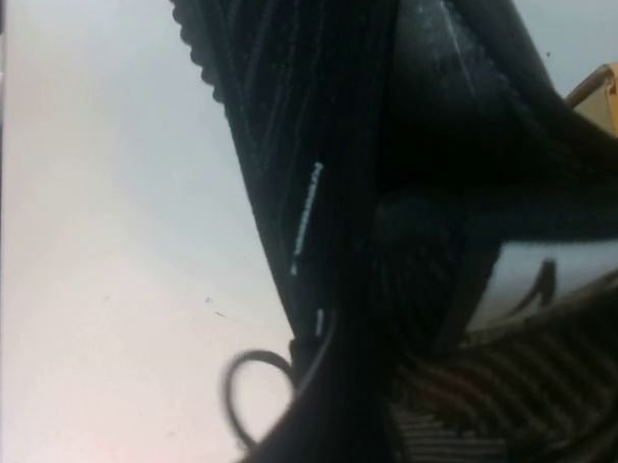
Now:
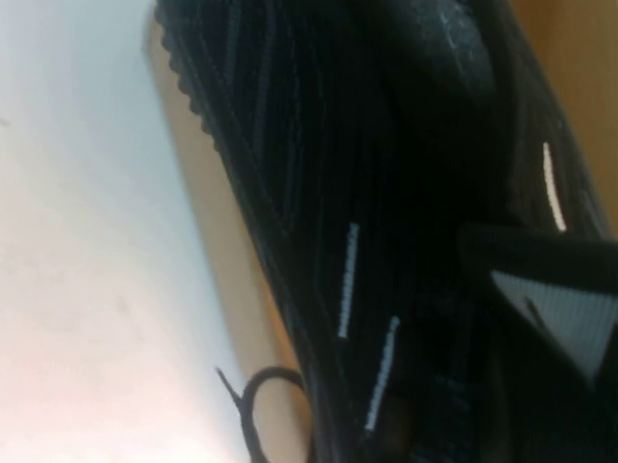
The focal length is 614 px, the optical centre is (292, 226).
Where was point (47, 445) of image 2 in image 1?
out of view
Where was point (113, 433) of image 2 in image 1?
out of view
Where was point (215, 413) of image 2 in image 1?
out of view
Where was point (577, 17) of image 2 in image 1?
out of view
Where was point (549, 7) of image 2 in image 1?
out of view
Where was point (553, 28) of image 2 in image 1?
out of view
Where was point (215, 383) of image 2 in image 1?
out of view
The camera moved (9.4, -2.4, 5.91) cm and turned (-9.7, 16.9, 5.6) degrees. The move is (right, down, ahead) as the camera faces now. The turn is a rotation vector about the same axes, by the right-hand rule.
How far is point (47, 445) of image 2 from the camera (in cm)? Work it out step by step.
In image 1: out of view, so can't triangulate
Depth ~ 32.8 cm
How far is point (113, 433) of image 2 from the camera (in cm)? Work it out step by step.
In image 1: out of view, so can't triangulate
Depth ~ 33.8 cm
